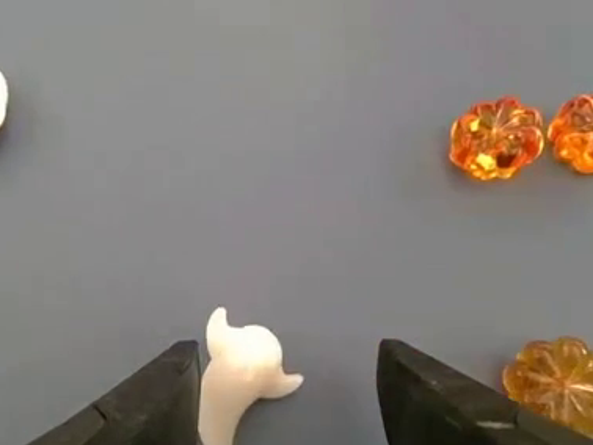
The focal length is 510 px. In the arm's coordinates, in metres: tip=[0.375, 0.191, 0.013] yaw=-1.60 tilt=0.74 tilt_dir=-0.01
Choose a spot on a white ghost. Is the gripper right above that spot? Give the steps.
White ghost: at (237, 384)
Where the gripper would land: (284, 377)
Gap right in the image ≈ -0.011 m
Gap up in the image ≈ -0.002 m
Image right, in the arm's axes = (cos(yaw), sin(yaw)) = (cos(-1.60), sin(-1.60)) = (-0.029, -1.000)
Image up, in the arm's axes = (-sin(yaw), cos(yaw)) = (1.000, -0.029)
Move = gap right × image right + gap up × image up = -0.011 × (-0.029, -1.000) + (-0.002) × (1.000, -0.029) = (-0.002, 0.011) m
New position = tip + move = (0.375, 0.191) + (-0.002, 0.011) = (0.373, 0.202) m
Length of the move = √((-0.002)² + 0.011²) = 0.011 m
Lined up (within 0.02 m)? 0.011 < 0.02, so yes
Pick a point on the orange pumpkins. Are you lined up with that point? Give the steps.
Orange pumpkins: at (499, 138)
Where the gripper would land: (284, 377)
Gap right in the image ≈ 0.059 m
Gap up in the image ≈ 0.063 m
Image right, in the arm's axes = (cos(yaw), sin(yaw)) = (cos(-1.60), sin(-1.60)) = (-0.029, -1.000)
Image up, in the arm's axes = (-sin(yaw), cos(yaw)) = (1.000, -0.029)
Move = gap right × image right + gap up × image up = 0.059 × (-0.029, -1.000) + 0.063 × (1.000, -0.029) = (0.061, -0.061) m
New position = tip + move = (0.375, 0.191) + (0.061, -0.061) = (0.436, 0.130) m
Length of the move = √(0.061² + (-0.061)²) = 0.086 m
Lined up (within 0.02 m)? 0.086 ≥ 0.02, so no
